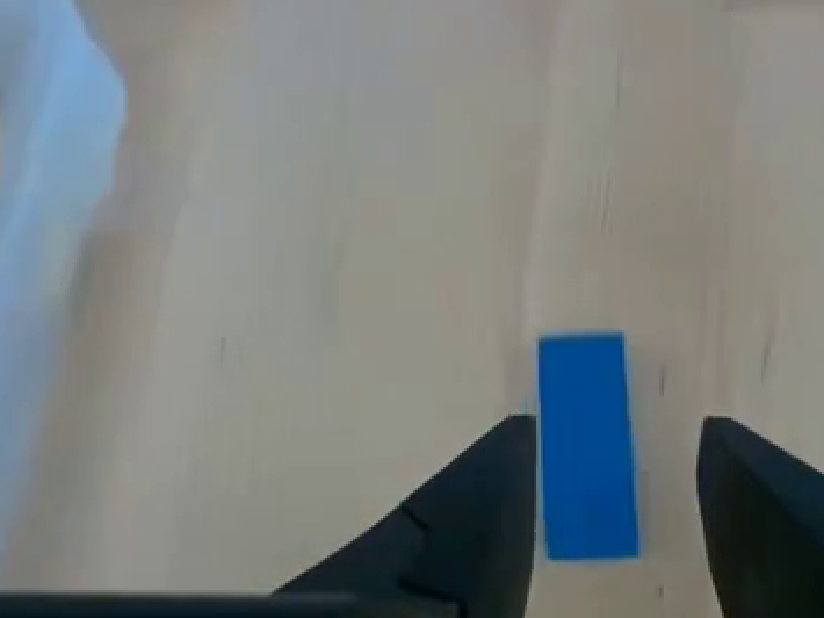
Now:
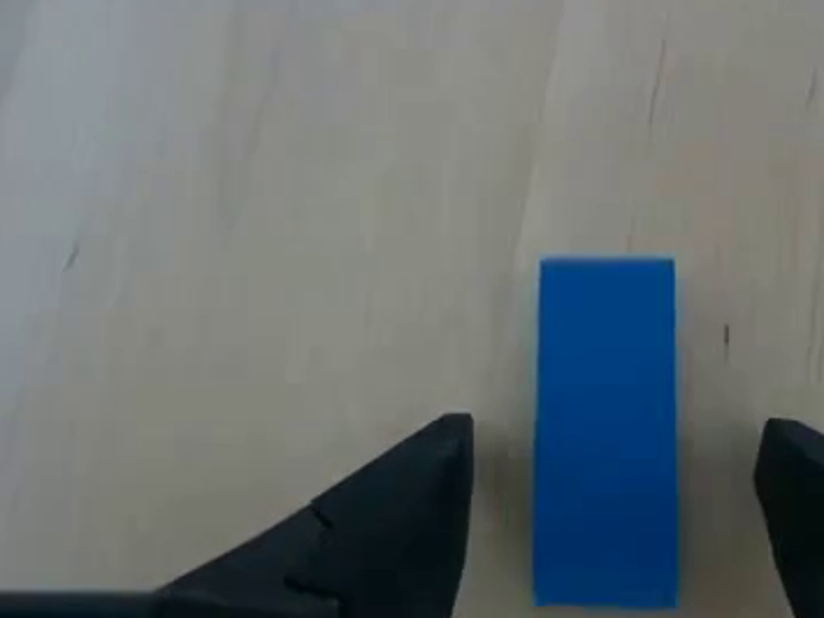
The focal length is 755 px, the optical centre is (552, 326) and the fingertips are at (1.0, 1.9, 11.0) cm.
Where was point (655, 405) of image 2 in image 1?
[617, 435]
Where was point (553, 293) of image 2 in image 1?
[548, 360]
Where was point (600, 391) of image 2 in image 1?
[582, 425]
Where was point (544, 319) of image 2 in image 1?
[542, 379]
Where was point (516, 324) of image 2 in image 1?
[523, 384]
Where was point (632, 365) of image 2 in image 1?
[601, 408]
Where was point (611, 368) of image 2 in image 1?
[588, 409]
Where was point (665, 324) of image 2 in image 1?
[620, 379]
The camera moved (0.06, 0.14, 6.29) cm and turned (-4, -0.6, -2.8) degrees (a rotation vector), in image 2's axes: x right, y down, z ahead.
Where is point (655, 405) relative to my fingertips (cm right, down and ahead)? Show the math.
Same point in image 1: (617, 435)
Lens distortion: small
Without the rotation = (617, 435) rotated by (4, 0.6, 2.8) degrees = (620, 385)
Parallax in x = 620 - 655 = -35 px
Pixels from centre = 620 - 552 = 68 px
Depth = (focal length · move right - pixels from centre · move ahead) / parallax = (755 · 0.06 - 68 · 6.29) / (-35) = (45.3 - 427.72) / (-35) = -382.42 / (-35) = 10.9 cm
Right of the camera = (x - centre x) · depth / focal length = (655 - 552) · 10.9 / 755 = 1.5 cm
Down from the camera = (y - centre y) · depth / focal length = (405 - 326) · 10.9 / 755 = 1.1 cm
Offset = (right, down, depth) - fingertips = (1.5, 1.1, 10.9) - (1.0, 1.9, 11.0) = (0.5, -0.8, -0.1) cm
Between the fingers? yes
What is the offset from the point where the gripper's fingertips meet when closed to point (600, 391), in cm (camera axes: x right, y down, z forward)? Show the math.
Same point in image 1: (582, 425)
Lens distortion: small
Without the rotation = (582, 425) rotated by (4, 0.6, 2.8) degrees = (586, 373)
Parallax in y = 373 - 391 = -18 px
Pixels from centre = 373 - 326 = 47 px
Depth = (focal length · move down - pixels from centre · move ahead) / parallax = (755 · 0.14 - 47 · 6.29) / (-18) = (105.7 - 295.63) / (-18) = -189.93 / (-18) = 10.6 cm
Right of the camera = (x - centre x) · depth / focal length = (600 - 552) · 10.6 / 755 = 0.7 cm
Down from the camera = (y - centre y) · depth / focal length = (391 - 326) · 10.6 / 755 = 0.9 cm
Offset = (right, down, depth) - fingertips = (0.7, 0.9, 10.6) - (1.0, 1.9, 11.0) = (-0.3, -1.0, -0.4) cm
Between the fingers? maybe
